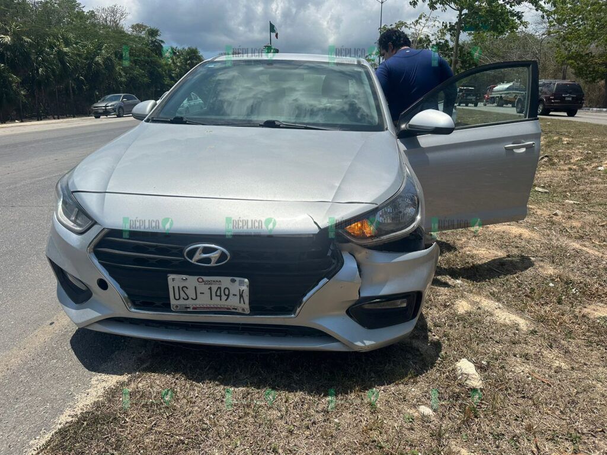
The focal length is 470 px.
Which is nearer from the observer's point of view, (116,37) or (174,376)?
(174,376)

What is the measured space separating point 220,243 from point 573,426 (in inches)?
64.5

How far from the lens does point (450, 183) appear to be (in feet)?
11.0

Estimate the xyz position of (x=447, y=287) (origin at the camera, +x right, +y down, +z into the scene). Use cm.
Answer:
(103, 43, 338)

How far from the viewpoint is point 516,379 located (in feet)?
7.38

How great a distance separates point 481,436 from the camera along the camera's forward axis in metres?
1.89

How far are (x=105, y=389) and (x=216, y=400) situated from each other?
515 mm

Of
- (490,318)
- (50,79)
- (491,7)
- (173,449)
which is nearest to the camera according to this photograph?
(173,449)

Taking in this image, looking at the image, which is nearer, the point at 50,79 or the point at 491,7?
the point at 491,7

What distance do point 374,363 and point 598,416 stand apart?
0.98m

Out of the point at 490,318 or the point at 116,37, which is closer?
the point at 490,318

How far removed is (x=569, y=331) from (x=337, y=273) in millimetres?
1683

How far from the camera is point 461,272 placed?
3686mm

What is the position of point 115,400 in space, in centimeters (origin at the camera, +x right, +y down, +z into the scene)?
(-80, 74, 202)

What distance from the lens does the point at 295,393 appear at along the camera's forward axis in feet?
6.92

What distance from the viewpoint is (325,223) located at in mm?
1917

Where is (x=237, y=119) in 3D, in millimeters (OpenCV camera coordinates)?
(-417, -685, 3010)

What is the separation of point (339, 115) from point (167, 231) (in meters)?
1.51

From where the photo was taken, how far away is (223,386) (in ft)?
7.03

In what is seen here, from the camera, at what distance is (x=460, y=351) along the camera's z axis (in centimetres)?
249

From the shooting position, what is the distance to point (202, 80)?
11.3ft

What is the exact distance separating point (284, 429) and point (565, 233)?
152 inches

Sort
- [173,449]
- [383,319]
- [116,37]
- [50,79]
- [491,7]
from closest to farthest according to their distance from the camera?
1. [173,449]
2. [383,319]
3. [491,7]
4. [50,79]
5. [116,37]
